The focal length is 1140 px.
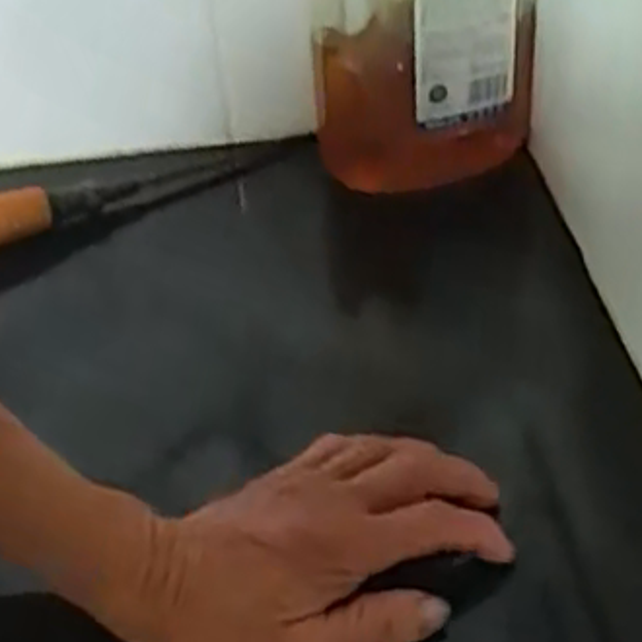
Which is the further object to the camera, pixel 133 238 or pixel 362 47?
pixel 133 238

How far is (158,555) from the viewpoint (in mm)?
400

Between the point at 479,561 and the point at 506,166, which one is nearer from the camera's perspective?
the point at 479,561

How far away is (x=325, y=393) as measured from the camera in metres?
0.60

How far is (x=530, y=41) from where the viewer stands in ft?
2.00

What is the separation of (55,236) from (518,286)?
24.7 centimetres

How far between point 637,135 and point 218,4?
24.0 centimetres

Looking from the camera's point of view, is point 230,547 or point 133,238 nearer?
point 230,547

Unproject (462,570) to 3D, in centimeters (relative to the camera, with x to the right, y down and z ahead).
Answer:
(5.3, 9.3, 42.4)

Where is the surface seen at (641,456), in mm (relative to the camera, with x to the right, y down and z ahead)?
(144, 61, 502)

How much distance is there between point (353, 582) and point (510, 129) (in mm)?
311

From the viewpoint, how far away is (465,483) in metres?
0.44

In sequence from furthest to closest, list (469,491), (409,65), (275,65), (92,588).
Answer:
(275,65) > (409,65) > (469,491) > (92,588)

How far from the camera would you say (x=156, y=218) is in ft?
2.10

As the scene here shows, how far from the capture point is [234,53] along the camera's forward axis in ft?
2.10

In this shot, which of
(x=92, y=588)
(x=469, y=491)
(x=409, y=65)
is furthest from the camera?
(x=409, y=65)

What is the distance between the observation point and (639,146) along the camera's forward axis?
52.6cm

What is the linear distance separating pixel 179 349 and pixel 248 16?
0.18 m

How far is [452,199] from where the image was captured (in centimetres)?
61.0

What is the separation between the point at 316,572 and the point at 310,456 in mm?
62

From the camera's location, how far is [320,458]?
44.6cm

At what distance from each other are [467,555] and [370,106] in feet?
0.88

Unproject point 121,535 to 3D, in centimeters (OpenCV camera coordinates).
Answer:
(-6.8, 7.4, 40.4)
